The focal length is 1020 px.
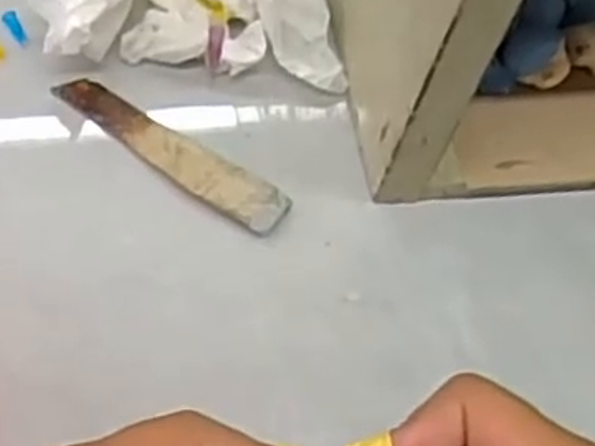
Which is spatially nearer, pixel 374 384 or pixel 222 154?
pixel 374 384

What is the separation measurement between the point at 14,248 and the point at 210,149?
96mm

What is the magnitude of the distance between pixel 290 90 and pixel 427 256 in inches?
3.95

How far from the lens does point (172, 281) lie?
1.373 ft

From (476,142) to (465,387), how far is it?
16.3 centimetres

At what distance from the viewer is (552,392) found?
1.363 feet

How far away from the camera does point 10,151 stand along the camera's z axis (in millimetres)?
436

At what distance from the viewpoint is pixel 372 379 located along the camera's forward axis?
0.407m

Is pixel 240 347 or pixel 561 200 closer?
pixel 240 347

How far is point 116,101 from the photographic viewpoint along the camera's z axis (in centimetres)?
45.6

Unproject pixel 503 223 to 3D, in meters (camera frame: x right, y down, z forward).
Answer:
(0.087, 0.000, 0.453)

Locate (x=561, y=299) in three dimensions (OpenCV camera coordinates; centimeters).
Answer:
(10.7, 3.2, 43.7)

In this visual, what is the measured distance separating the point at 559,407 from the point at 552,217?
0.086m

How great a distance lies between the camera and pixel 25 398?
384 millimetres

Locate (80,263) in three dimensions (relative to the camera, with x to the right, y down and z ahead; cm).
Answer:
(-9.0, 1.7, 41.6)

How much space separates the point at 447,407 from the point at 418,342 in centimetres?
10.4

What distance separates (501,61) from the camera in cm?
47.7

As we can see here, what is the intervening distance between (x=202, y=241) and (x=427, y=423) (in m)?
0.147

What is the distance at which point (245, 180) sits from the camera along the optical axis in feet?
1.434

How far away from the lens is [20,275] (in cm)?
40.9
